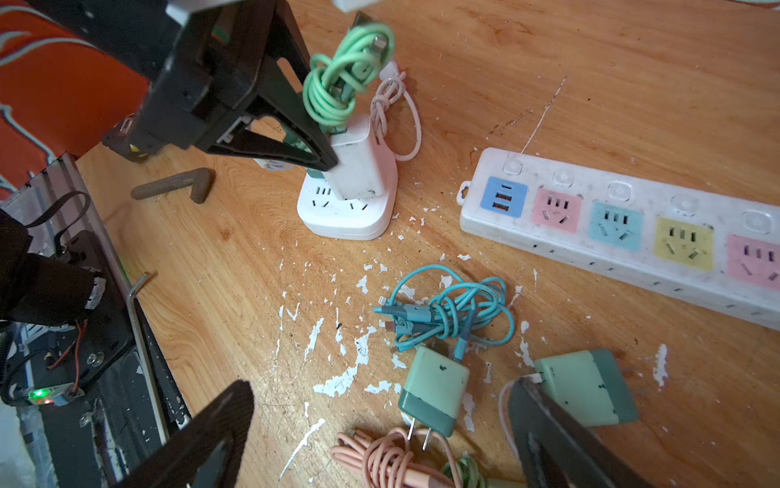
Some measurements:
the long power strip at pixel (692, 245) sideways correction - Right by 23.1cm
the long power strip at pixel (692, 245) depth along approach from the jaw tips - 11.2cm
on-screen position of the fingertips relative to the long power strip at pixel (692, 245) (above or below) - Below
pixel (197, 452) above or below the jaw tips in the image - Below
